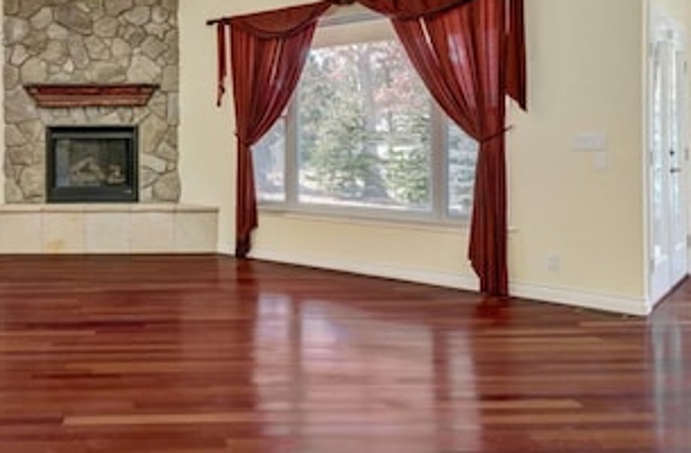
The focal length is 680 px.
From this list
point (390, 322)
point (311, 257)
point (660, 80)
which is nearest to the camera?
point (390, 322)

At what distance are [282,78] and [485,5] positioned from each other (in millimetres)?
1859

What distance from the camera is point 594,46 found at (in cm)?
475

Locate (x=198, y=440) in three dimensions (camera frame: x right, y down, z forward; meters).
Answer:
(-0.55, 0.78, 2.52)

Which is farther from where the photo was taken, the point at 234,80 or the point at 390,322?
the point at 234,80

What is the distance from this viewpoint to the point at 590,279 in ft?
16.2

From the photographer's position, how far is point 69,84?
632cm

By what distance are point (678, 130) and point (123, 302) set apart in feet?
14.4

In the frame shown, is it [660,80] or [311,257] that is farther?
[311,257]

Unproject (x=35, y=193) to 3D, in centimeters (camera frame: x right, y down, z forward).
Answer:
(-315, -31, 642)

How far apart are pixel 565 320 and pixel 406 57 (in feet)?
7.75

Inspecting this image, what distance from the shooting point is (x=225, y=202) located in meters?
6.57

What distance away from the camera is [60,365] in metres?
3.21

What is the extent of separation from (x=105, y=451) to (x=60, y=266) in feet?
12.6

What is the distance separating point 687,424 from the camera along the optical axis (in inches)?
120

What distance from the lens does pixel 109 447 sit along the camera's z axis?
7.90 ft

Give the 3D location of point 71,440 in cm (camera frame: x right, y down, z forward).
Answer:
(-101, 79, 243)

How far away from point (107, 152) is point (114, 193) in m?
0.43

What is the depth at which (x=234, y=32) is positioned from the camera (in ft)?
20.2

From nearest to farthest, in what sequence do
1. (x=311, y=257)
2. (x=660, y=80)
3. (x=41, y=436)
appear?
1. (x=41, y=436)
2. (x=660, y=80)
3. (x=311, y=257)

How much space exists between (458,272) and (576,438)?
104 inches

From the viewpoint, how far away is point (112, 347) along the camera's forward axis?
3550mm

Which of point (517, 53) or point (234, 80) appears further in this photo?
point (234, 80)
